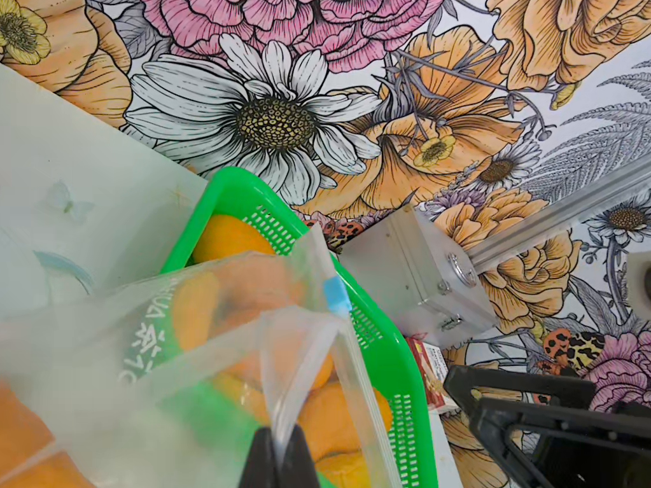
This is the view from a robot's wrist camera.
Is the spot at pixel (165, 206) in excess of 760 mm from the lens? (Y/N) N
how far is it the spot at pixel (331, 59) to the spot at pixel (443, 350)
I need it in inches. Somewhere around 25.8 in.
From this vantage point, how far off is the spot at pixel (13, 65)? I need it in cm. Depth: 38.7 cm.
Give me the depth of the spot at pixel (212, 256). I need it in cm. It's about 44.6 cm away.
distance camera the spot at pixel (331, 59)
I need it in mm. 479 mm, roughly.
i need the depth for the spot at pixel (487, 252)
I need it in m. Roughly 0.924 m from the viewpoint.
